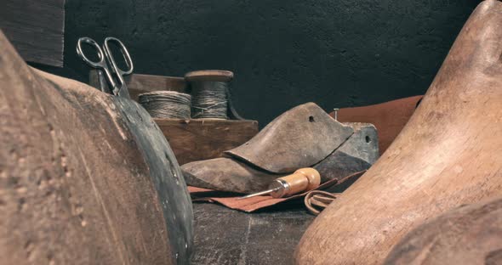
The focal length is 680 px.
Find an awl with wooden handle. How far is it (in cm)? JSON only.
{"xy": [291, 183], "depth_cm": 109.7}
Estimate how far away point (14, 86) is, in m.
0.542
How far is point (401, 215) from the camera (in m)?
0.696
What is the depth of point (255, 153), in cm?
118.6
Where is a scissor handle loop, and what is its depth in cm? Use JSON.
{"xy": [123, 54], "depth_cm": 88.3}
